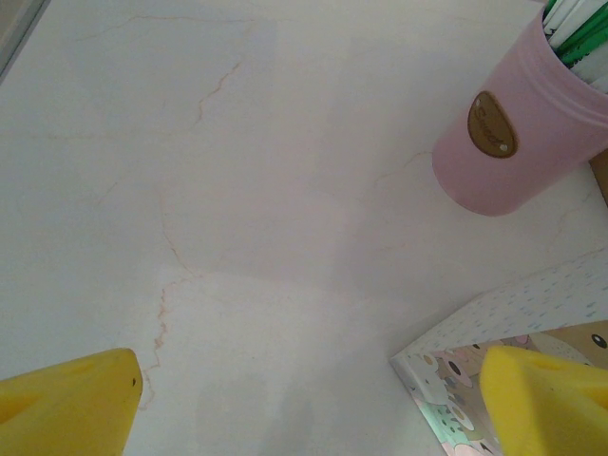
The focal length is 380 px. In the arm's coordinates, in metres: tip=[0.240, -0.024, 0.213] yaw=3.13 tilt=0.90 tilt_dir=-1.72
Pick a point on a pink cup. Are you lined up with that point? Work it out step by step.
Pink cup: pixel (535, 123)
Going straight down, the gripper lands at: (265, 390)
Error right in the picture ≈ 0.173 m
Error up in the picture ≈ 0.164 m
Picture right, in the arm's axes = (cos(yaw), sin(yaw)) = (cos(3.13), sin(3.13)) = (-1.000, 0.012)
Picture up, in the arm's axes = (-sin(yaw), cos(yaw)) = (-0.012, -1.000)
Move = error right × picture right + error up × picture up = 0.173 × (-1.000, 0.012) + 0.164 × (-0.012, -1.000) = (-0.175, -0.162) m
Goal = tip + move = (0.240, -0.024) + (-0.175, -0.162) = (0.065, -0.186) m
Length of the move = √((-0.175)² + (-0.162)²) = 0.238 m
Lined up (within 0.02 m)? 0.238 ≥ 0.02, so no
